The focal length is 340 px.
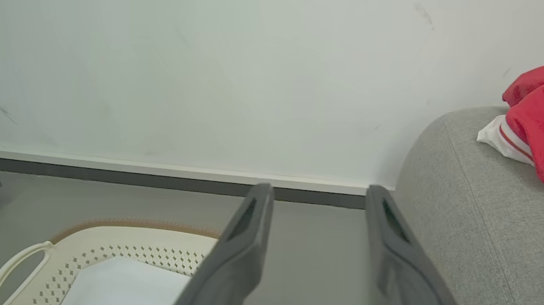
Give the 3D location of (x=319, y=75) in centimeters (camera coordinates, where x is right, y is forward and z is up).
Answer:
(8.9, 63.3, 14.4)

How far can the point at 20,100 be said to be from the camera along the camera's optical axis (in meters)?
0.84

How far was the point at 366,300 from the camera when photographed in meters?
0.57

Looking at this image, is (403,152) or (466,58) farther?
(403,152)

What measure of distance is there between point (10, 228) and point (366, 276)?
30.03 inches

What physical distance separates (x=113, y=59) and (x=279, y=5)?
35.5cm

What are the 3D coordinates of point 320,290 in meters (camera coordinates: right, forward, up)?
(0.086, 0.595, -0.253)

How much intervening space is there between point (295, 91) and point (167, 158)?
359 mm

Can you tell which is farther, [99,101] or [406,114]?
[99,101]

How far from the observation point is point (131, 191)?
872 mm

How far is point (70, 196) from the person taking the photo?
0.87 meters

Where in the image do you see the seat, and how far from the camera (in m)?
(537,282), 0.214 m

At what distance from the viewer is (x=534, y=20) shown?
19.26 inches

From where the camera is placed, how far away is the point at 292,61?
24.87 inches

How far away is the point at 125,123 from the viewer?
2.632 feet

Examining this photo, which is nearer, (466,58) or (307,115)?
(466,58)

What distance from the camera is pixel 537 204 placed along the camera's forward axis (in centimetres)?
26.5

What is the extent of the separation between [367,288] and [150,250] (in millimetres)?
384

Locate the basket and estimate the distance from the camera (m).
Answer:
[91,256], 0.579 m
